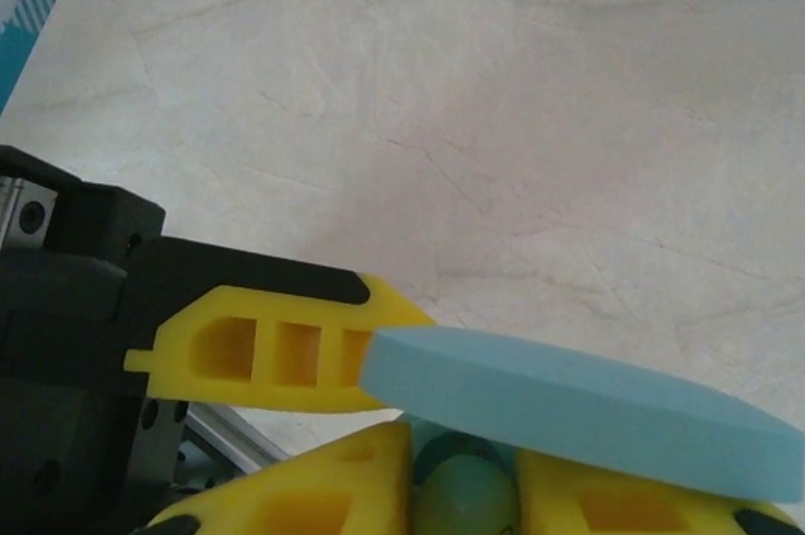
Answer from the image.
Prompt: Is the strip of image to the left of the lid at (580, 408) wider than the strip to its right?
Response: yes

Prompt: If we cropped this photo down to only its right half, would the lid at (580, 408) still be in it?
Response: yes

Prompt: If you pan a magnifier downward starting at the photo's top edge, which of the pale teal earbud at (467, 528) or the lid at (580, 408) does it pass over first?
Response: the lid

